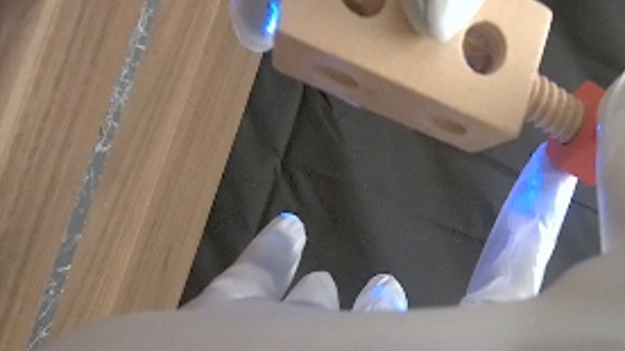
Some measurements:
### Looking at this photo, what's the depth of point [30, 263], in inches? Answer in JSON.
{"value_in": 11}

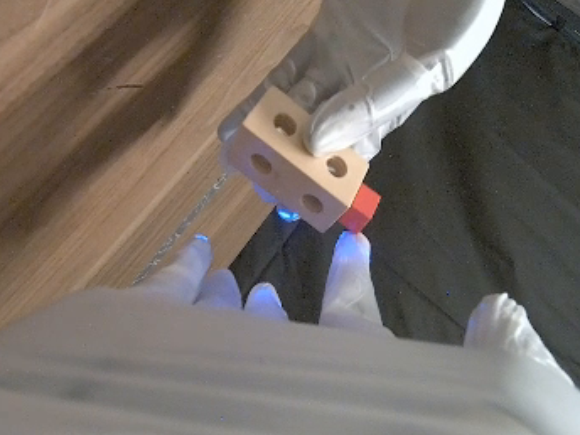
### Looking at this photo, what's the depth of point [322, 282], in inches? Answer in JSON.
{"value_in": 27}

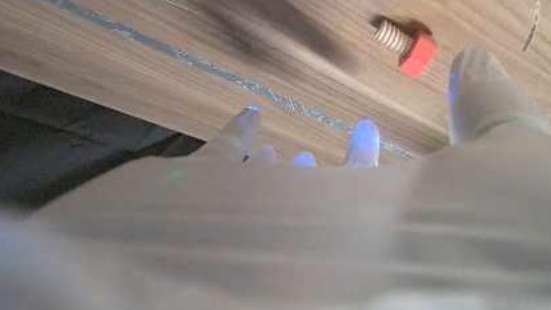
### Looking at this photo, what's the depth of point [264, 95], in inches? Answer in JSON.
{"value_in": 12}

